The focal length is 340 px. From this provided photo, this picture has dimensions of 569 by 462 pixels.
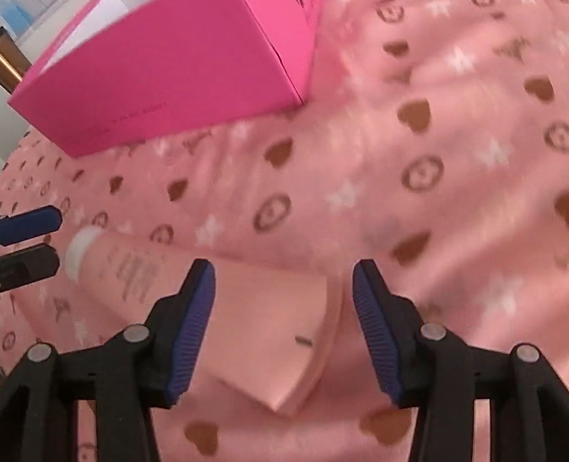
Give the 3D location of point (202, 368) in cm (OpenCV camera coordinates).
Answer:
(-3.7, 6.4, 14.3)

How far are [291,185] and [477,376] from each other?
5.10 inches

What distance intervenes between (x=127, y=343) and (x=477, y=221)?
0.425ft

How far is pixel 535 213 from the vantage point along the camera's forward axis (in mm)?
111

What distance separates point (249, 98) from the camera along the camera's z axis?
0.671 ft

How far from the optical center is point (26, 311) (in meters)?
0.224

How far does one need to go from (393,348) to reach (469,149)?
109mm

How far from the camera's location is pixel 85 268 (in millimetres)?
173

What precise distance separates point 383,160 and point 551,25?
0.164 metres

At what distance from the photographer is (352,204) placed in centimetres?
15.5

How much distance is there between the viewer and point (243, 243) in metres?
0.171

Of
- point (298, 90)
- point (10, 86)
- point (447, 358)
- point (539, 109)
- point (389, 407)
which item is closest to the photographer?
point (447, 358)

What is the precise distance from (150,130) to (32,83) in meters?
0.122

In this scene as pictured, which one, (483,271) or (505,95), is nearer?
(483,271)

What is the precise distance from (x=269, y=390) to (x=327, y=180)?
10.2 cm

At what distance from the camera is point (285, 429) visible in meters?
0.114

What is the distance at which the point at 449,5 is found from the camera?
0.189 m

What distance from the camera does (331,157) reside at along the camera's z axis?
0.169 metres

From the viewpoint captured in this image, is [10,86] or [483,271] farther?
[10,86]

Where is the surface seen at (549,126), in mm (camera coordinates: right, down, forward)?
(131, -45, 123)

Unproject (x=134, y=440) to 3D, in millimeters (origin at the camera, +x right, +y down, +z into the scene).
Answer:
(-27, 40, 49)

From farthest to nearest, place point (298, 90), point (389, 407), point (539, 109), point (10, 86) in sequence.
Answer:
point (10, 86) → point (298, 90) → point (539, 109) → point (389, 407)

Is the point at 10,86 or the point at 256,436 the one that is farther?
the point at 10,86
